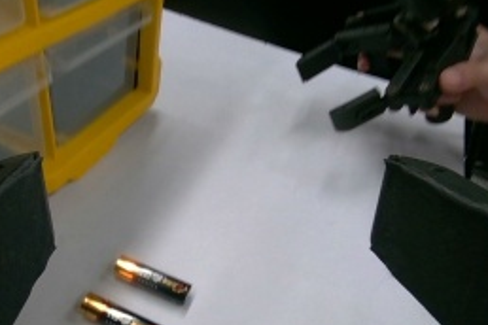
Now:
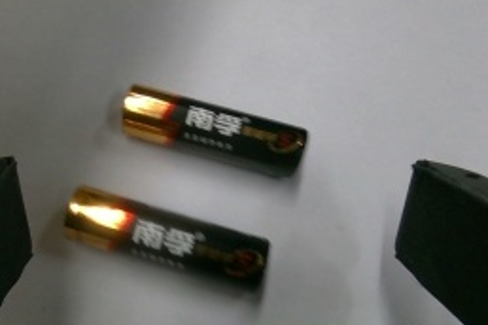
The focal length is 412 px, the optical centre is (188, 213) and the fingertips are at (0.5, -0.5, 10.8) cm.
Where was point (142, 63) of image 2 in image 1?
[129, 246]
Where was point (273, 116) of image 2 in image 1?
[182, 278]
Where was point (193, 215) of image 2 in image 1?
[134, 311]
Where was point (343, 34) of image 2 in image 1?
[226, 247]
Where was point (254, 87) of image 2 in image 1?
[177, 264]
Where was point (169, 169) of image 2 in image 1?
[130, 293]
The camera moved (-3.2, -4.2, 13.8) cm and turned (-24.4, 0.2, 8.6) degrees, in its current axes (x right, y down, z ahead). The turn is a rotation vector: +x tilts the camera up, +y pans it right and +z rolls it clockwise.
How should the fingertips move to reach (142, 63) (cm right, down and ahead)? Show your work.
Match in image 1: (129, 246)
Lens distortion: small
Corrected for the turn = (129, 246) rotated by (24.4, -0.2, -8.6) degrees = (116, 75)
Parallax in x = 116 − 142 = -26 px
Pixels from centre = 116 − 188 = -72 px
Depth = (focal length × move right − pixels from centre × move ahead) / parallax = (412 × (-3.2) − (-72) × 13.8) / (-26) = (-1318.4 − (-993.6)) / (-26) = -324.8 / (-26) = 12.5 cm
Right of the camera = (x − centre x) × depth / focal length = (142 − 188) × 12.5 / 412 = -1.4 cm
Down from the camera = (y − centre y) × depth / focal length = (63 − 213) × 12.5 / 412 = -4.6 cm
Offset = (right, down, depth) − fingertips = (-1.4, -4.6, 12.5) − (0.5, -0.5, 10.8) = (-1.9, -4.1, 1.7) cm
Would the fingertips close on that exact spot? no
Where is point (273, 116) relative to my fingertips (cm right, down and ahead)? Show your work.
Match in image 1: (182, 278)
Lens distortion: small
Corrected for the turn = (182, 278) rotated by (24.4, -0.2, -8.6) degrees = (177, 100)
Parallax in x = 177 − 273 = -96 px
Pixels from centre = 177 − 188 = -11 px
Depth = (focal length × move right − pixels from centre × move ahead) / parallax = (412 × (-3.2) − (-11) × 13.8) / (-96) = (-1318.4 − (-151.8)) / (-96) = -1166.6 / (-96) = 12.2 cm
Right of the camera = (x − centre x) × depth / focal length = (273 − 188) × 12.2 / 412 = 2.5 cm
Down from the camera = (y − centre y) × depth / focal length = (116 − 213) × 12.2 / 412 = -2.9 cm
Offset = (right, down, depth) − fingertips = (2.5, -2.9, 12.2) − (0.5, -0.5, 10.8) = (2.0, -2.4, 1.4) cm
Would the fingertips close on that exact spot? no
